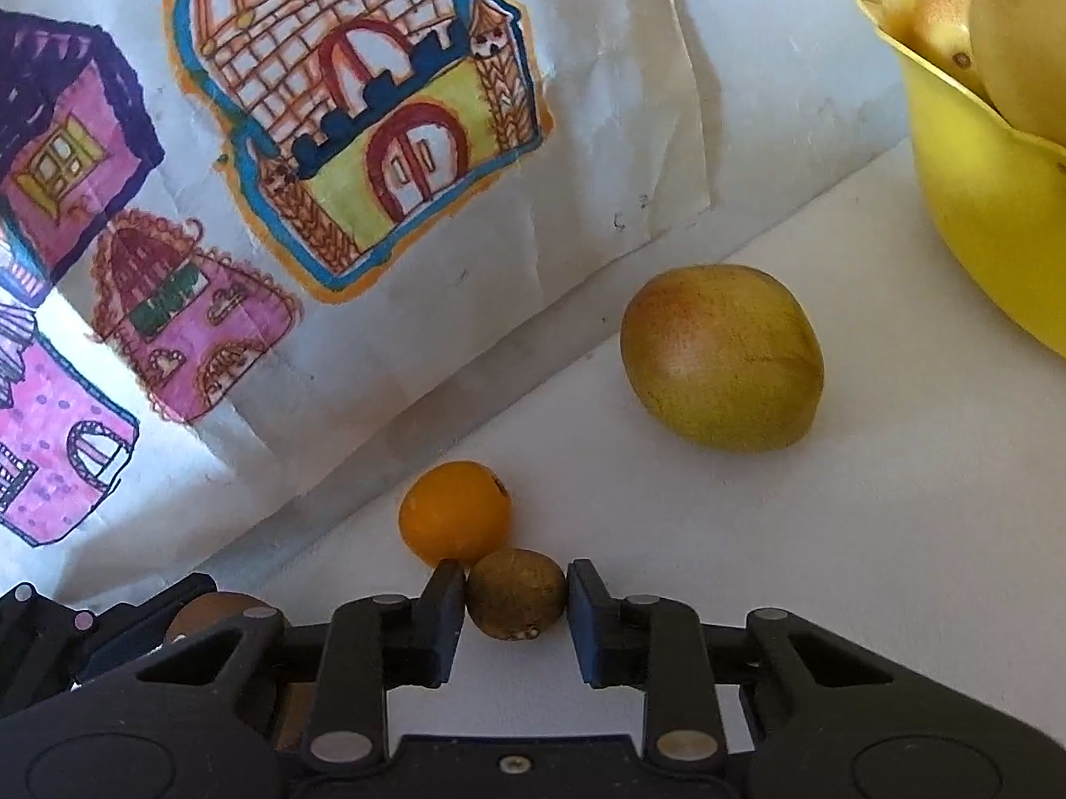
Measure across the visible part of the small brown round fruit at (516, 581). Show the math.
Physical span ≈ 2.2 cm
Endpoints: (516, 548), (516, 640)
Span in the image = 640 - 548 = 92 px
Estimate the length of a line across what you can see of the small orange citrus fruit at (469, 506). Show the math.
Physical span ≈ 3.3 cm
Endpoints: (405, 544), (504, 486)
Span in the image = sqrt((504 - 405)^2 + (544 - 486)^2) = 115 px
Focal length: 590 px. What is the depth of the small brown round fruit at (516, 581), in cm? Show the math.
Depth = focal length * physical span / span in the image = 590 * 2.2 / 92 = 14.1 cm
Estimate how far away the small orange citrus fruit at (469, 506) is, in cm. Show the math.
Depth = focal length * physical span / span in the image = 590 * 3.3 / 115 = 16.9 cm
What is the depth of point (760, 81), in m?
0.17
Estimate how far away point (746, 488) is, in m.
0.17
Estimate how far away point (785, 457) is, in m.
0.17
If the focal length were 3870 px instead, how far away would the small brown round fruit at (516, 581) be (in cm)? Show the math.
Depth = focal length * physical span / span in the image = 3870 * 2.2 / 92 = 92.5 cm
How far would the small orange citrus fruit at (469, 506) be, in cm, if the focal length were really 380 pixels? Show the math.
Depth = focal length * physical span / span in the image = 380 * 3.3 / 115 = 10.9 cm
